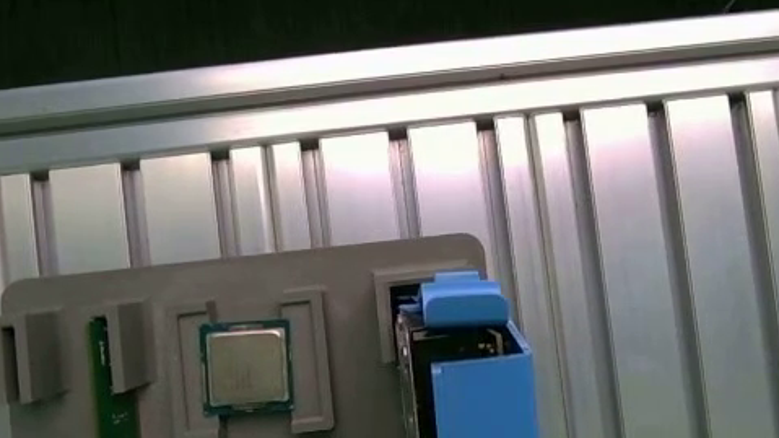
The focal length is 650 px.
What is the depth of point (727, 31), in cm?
29.6
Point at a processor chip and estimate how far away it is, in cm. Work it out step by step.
Location: (246, 357)
Endpoints: (243, 322), (248, 411)
Size in pixels = √((248 - 243)² + (411 - 322)²) = 89 px
True size ≈ 3.6 cm
Distance = focal length × true size / size in pixels = 650 × 3.6 / 89 = 26.3 cm
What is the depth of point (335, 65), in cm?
28.6
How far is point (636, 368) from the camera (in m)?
0.29
